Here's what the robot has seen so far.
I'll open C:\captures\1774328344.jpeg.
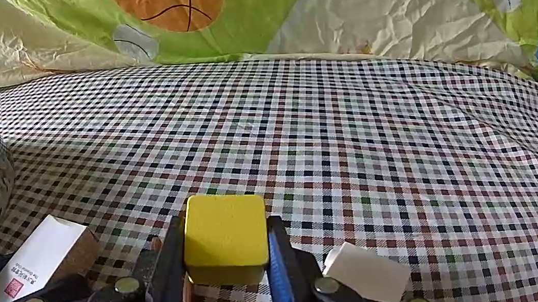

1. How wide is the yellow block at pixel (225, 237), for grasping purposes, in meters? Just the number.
0.028
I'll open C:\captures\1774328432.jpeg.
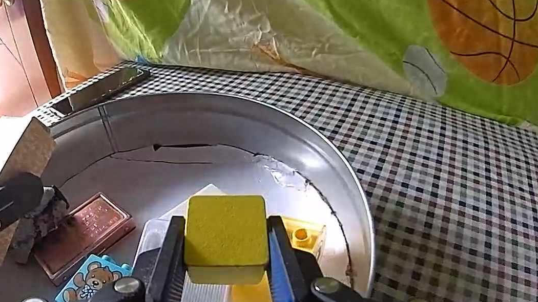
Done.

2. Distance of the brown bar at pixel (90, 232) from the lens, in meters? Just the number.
0.197
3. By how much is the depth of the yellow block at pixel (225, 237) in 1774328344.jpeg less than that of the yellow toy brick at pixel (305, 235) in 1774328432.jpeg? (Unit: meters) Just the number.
0.046
